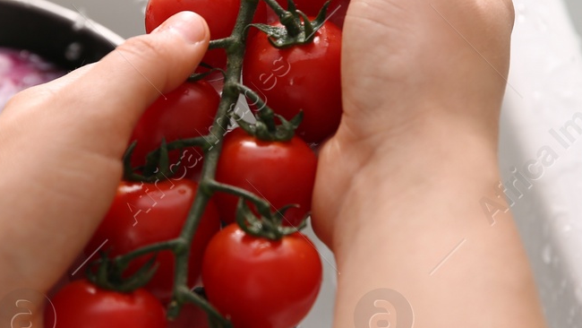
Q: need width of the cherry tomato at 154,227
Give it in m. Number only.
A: 0.027
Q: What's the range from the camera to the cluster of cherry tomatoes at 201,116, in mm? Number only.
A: 374
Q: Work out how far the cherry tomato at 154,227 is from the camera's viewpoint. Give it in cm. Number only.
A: 35.8
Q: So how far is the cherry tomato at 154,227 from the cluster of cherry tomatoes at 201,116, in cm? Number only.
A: 3.3
